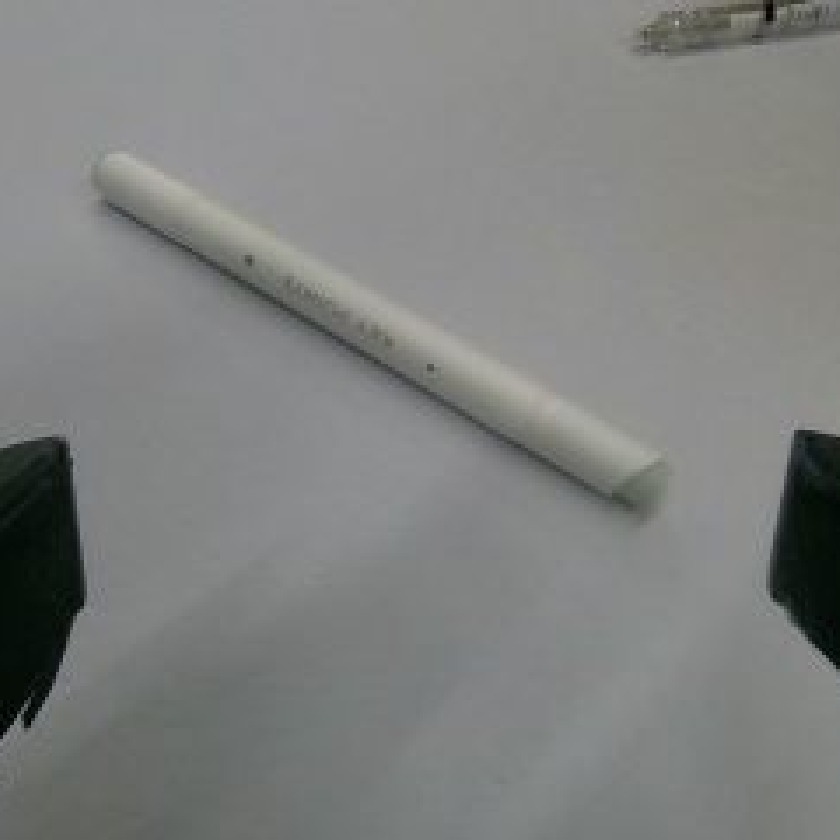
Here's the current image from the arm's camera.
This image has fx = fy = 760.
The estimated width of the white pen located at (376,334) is 1.2 cm.
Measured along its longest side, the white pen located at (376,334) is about 14.5 cm.
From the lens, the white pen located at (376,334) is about 16.0 cm away.
